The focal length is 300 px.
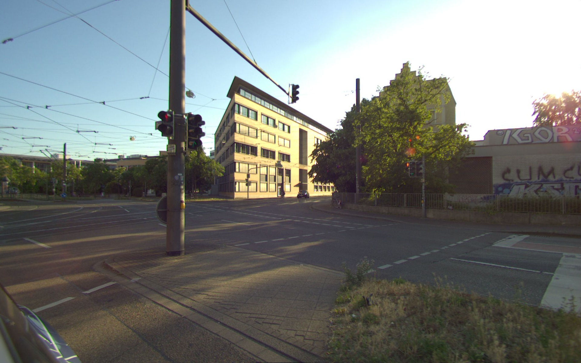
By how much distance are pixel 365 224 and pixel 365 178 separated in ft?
37.8

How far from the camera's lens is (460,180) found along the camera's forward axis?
28807 millimetres

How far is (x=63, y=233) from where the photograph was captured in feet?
39.0

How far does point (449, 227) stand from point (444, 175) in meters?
12.2

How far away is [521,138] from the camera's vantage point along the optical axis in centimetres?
2438

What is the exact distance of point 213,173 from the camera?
161 ft

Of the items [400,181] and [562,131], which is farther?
[562,131]

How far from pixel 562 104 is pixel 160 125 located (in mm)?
58864

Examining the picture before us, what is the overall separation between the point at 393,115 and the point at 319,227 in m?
11.4

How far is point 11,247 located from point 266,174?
56.0 m

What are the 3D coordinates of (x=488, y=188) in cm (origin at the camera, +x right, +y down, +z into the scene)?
(1843, 66, 2748)

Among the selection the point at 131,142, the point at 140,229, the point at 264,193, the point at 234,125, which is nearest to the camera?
the point at 140,229

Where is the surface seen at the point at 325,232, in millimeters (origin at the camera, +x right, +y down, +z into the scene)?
(1546, 1982, 11865)

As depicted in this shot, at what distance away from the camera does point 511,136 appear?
24.7 metres

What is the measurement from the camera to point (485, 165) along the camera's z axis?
79.8 ft

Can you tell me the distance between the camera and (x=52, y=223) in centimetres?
1662

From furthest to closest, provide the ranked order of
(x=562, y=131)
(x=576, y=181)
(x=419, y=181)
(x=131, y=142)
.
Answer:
(x=131, y=142), (x=562, y=131), (x=576, y=181), (x=419, y=181)

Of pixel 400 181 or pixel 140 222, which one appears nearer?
pixel 140 222

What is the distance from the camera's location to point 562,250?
8.32m

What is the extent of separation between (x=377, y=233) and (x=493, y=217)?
7662 millimetres

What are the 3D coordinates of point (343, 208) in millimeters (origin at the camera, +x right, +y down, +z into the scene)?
(4690, 2269, 24869)

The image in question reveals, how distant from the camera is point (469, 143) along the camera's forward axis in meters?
18.6

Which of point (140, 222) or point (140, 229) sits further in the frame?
point (140, 222)
